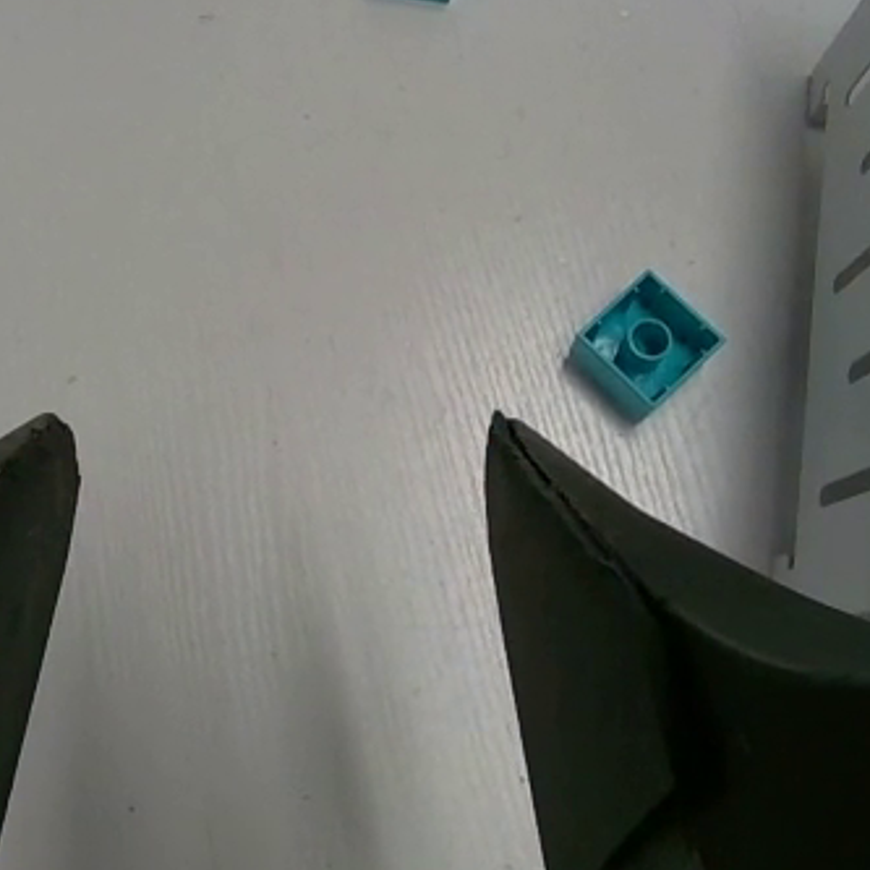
Prompt: Along the approach axis only, how far from the fingertips to the cyan lego at (649,340)? Give it in cm.
Response: ~11.7 centimetres.

Prompt: lateral delta fingertips to the cyan lego at (649,340)
Give it in cm.
Response: 10.7 centimetres right.

